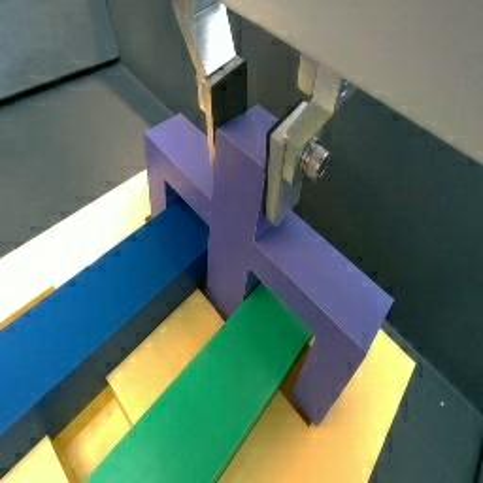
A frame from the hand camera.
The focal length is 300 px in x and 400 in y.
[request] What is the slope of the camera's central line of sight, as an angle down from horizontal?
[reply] 49°
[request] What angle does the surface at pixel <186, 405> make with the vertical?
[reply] 89°
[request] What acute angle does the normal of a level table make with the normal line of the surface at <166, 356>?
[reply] 1°
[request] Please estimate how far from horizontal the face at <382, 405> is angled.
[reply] 1°
